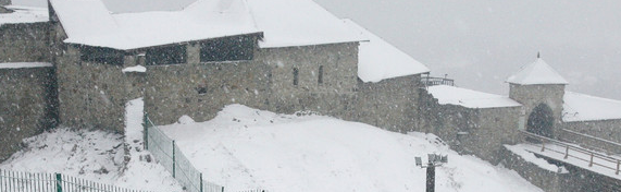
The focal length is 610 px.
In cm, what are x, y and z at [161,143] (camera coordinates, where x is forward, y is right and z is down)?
(2083, -493, 159)

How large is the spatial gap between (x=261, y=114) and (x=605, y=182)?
49.7ft

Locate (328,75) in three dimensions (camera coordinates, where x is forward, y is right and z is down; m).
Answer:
(27.87, 0.87, -0.92)

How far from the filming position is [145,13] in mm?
26991

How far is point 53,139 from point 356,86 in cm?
1282

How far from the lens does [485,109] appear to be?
29414 mm

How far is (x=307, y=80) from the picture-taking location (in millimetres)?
27348

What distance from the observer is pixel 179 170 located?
18551mm

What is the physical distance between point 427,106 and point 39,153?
57.6 ft

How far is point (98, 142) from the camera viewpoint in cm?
2250

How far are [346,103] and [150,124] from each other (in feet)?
31.3

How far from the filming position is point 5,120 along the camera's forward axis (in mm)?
24697

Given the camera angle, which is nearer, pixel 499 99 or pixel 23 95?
pixel 23 95

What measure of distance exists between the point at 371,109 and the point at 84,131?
12.6 metres

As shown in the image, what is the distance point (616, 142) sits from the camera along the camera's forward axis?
32.2 meters

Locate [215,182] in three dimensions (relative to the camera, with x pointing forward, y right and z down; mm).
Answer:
(19320, -2932, 2714)

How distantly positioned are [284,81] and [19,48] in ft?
34.1

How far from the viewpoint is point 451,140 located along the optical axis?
98.3 feet

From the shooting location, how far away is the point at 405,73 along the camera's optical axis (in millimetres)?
29658

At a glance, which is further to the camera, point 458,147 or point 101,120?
point 458,147

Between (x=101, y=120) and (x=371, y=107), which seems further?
(x=371, y=107)
